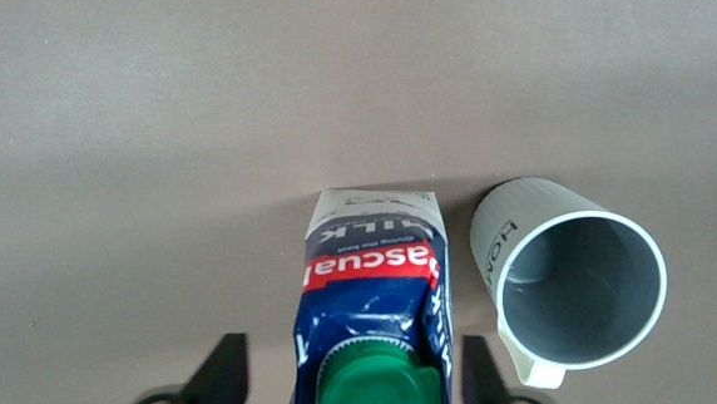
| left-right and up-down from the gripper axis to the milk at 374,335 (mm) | right by 8, up by 22 |
